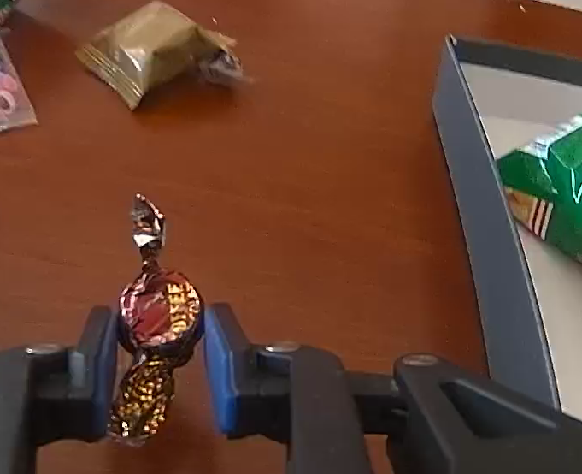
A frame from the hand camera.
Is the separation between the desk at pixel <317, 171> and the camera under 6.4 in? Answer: No.
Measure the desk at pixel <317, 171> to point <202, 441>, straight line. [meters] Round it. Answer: 0.14
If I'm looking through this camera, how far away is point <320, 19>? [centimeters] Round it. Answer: 40
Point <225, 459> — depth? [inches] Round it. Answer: 7
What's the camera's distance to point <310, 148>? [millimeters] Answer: 300
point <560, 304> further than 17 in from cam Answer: No.
